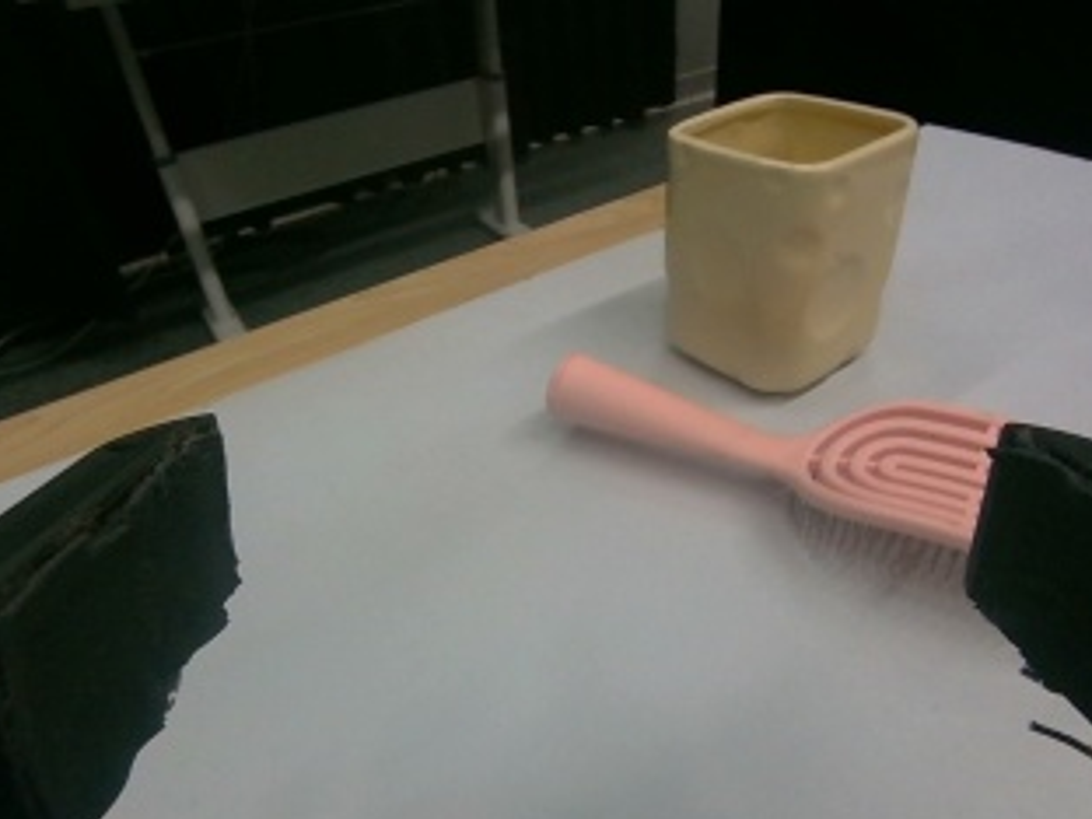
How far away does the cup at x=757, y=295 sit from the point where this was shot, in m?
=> 0.32 meters
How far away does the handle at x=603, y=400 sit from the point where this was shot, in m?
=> 0.32 meters
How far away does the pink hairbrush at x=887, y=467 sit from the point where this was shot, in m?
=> 0.27 meters
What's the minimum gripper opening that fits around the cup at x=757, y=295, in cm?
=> 10 centimeters
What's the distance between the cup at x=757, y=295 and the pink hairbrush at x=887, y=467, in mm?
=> 93 millimeters
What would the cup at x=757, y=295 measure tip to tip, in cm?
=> 14 centimeters
